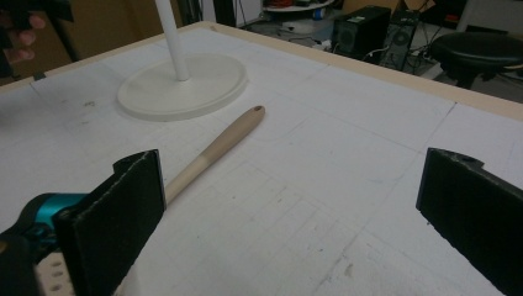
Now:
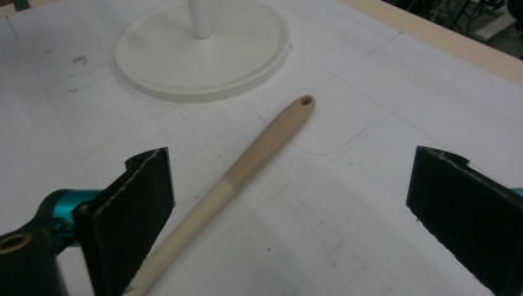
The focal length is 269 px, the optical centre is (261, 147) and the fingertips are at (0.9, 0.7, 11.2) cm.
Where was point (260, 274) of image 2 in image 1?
[227, 211]
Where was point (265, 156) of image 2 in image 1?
[229, 142]
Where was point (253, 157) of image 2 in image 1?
[220, 143]
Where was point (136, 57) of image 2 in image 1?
[133, 96]
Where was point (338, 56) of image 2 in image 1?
[283, 83]
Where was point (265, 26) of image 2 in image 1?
[229, 70]
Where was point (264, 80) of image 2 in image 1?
[229, 102]
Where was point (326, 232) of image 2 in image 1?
[274, 183]
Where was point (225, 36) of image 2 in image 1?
[199, 78]
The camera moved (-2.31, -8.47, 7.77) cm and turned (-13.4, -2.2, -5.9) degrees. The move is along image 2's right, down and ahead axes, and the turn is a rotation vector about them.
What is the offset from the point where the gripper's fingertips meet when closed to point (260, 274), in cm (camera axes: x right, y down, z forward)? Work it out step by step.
In image 1: (227, 211)
Lens distortion: small
With the camera's turn undone = (227, 211) rotated by (13.4, 2.2, 5.9) degrees = (235, 144)
Parallax in y = 144 - 274 = -130 px
Pixels from centre = 144 - 147 = -3 px
Depth = (focal length * move down - pixels from centre * move ahead) / parallax = (269 * (-8.47) - (-3) * 7.77) / (-130) = (-2278.43 - (-23.31)) / (-130) = -2255.12 / (-130) = 17.3 cm
Right of the camera = (x - centre x) * depth / focal length = (260 - 261) * 17.3 / 269 = -0.1 cm
Down from the camera = (y - centre y) * depth / focal length = (274 - 147) * 17.3 / 269 = 8.2 cm
From the fingertips = (right, down, depth) - fingertips = (-0.1, 8.2, 17.3) - (0.9, 0.7, 11.2) = (-1.0, 7.5, 6.1) cm
Between the fingers? no
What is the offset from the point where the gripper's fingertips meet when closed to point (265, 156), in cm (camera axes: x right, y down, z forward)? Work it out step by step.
In image 1: (229, 142)
Lens distortion: small
With the camera's turn undone = (229, 142) rotated by (13.4, 2.2, 5.9) degrees = (243, 75)
Parallax in y = 75 - 156 = -81 px
Pixels from centre = 75 - 147 = -72 px
Depth = (focal length * move down - pixels from centre * move ahead) / parallax = (269 * (-8.47) - (-72) * 7.77) / (-81) = (-2278.43 - (-559.44)) / (-81) = -1718.99 / (-81) = 21.2 cm
Right of the camera = (x - centre x) * depth / focal length = (265 - 261) * 21.2 / 269 = 0.3 cm
Down from the camera = (y - centre y) * depth / focal length = (156 - 147) * 21.2 / 269 = 0.7 cm
From the fingertips = (right, down, depth) - fingertips = (0.3, 0.7, 21.2) - (0.9, 0.7, 11.2) = (-0.6, 0.0, 10.0) cm
Between the fingers? no
